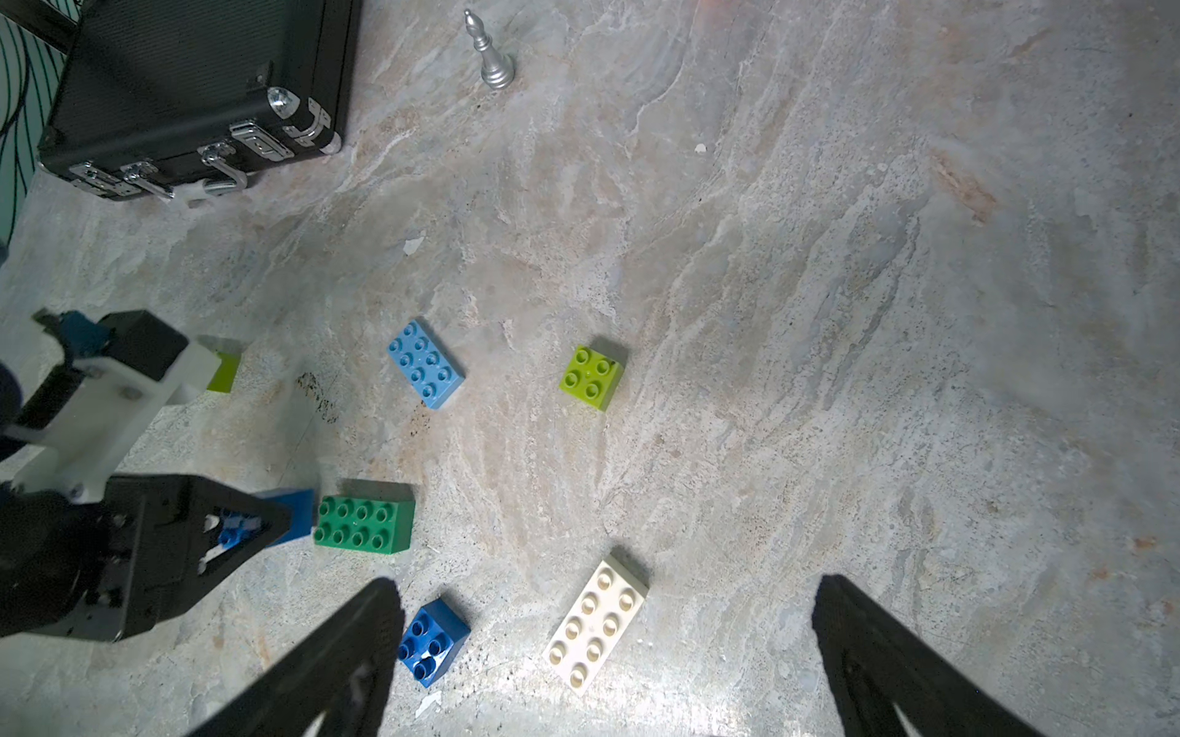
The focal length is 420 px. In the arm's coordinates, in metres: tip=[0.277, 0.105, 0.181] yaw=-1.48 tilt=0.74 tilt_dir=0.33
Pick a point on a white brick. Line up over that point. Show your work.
White brick: pixel (598, 622)
Where the gripper would land: (660, 523)
Gap right in the picture ≈ -0.040 m
Gap up in the picture ≈ -0.056 m
Picture right, in the arm's axes = (cos(yaw), sin(yaw)) = (cos(-1.48), sin(-1.48)) = (0.091, -0.996)
Picture up, in the arm's axes = (-sin(yaw), cos(yaw)) = (0.996, 0.091)
Move = gap right · picture right + gap up · picture up = -0.040 · (0.091, -0.996) + (-0.056) · (0.996, 0.091) = (-0.059, 0.035) m
Goal = tip + move = (0.277, 0.105) + (-0.059, 0.035) = (0.218, 0.140) m
Distance to move = √((-0.059)² + 0.035²) = 0.069 m
Lined up before the move (within 0.02 m)? 0.069 ≥ 0.02, so no
